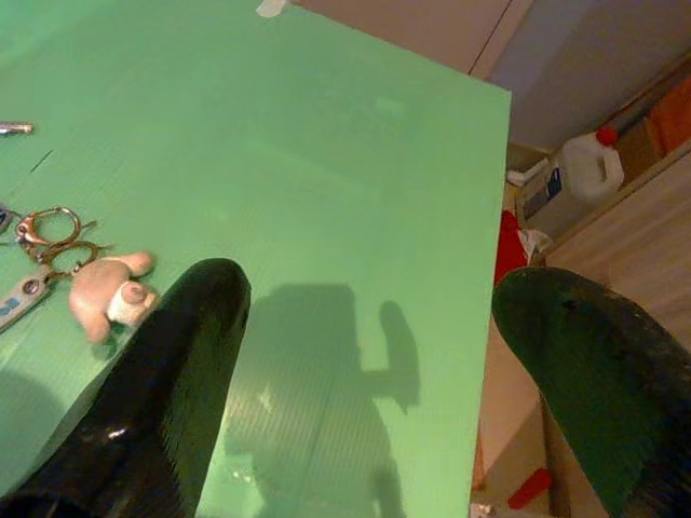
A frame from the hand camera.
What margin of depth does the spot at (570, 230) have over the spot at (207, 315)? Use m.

0.780 m

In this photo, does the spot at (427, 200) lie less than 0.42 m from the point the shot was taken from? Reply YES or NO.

YES

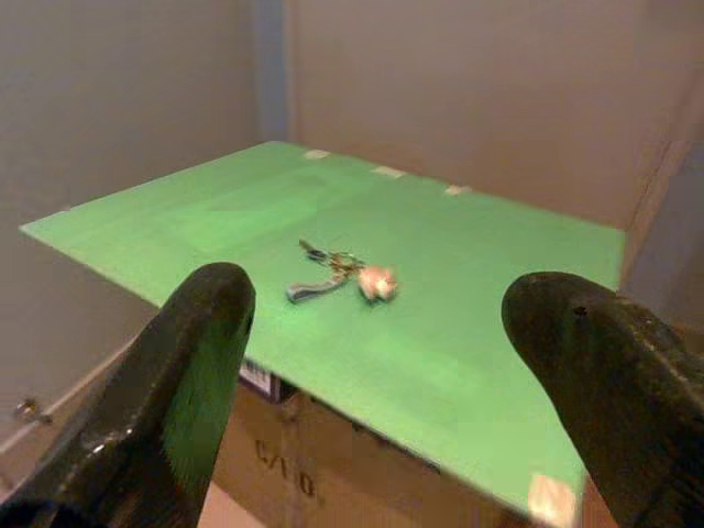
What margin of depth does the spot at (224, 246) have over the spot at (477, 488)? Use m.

0.243 m

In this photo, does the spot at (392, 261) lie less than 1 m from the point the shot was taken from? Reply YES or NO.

YES

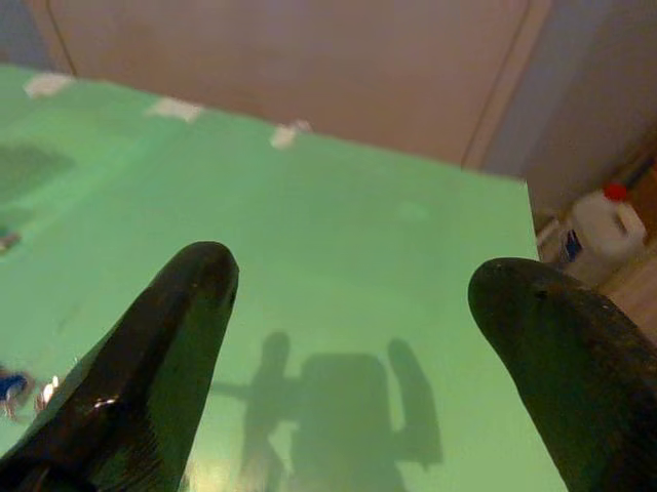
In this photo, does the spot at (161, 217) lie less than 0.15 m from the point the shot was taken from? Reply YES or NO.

NO

